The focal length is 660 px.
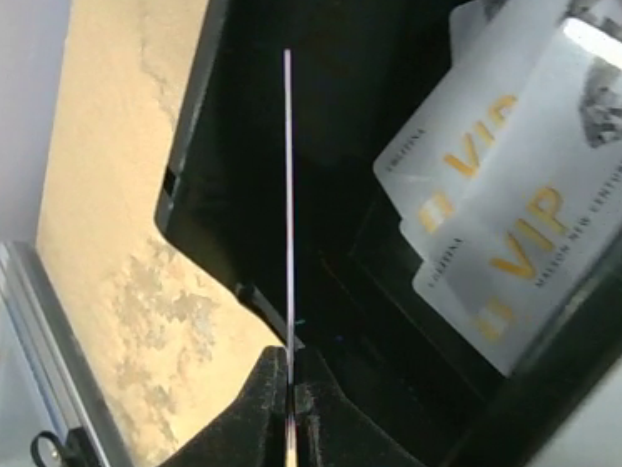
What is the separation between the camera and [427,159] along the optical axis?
0.20m

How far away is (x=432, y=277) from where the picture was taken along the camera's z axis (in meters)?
0.20

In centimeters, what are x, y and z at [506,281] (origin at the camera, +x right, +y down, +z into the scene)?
(5.3, 1.3, 17.7)

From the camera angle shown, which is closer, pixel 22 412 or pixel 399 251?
pixel 399 251

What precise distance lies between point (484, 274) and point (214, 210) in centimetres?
7.8

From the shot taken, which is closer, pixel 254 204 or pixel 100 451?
pixel 254 204

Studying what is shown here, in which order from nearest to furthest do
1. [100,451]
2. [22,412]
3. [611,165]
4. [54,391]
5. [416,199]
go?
[611,165] → [416,199] → [100,451] → [54,391] → [22,412]

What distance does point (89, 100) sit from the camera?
42.5 centimetres

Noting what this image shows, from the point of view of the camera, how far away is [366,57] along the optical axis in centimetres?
18.8

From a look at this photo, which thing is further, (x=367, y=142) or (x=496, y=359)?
(x=367, y=142)

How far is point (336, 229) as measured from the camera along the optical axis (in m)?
0.23

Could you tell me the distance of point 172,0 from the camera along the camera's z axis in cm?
33.2

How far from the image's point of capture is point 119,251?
0.41 m

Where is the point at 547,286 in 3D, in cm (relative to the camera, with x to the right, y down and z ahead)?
(6.0, 1.3, 16.7)

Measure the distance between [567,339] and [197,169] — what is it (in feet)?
0.36

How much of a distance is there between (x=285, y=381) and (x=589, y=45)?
10.8cm

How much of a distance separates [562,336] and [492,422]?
0.02 metres

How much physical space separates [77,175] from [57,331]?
14.7 centimetres

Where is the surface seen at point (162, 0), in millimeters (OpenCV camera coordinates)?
(-75, -118, 340)

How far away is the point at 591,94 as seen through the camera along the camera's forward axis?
0.521 feet

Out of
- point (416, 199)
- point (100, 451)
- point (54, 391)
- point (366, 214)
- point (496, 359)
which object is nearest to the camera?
point (496, 359)

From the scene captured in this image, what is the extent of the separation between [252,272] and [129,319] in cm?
22.2

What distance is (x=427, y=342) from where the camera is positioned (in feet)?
0.69
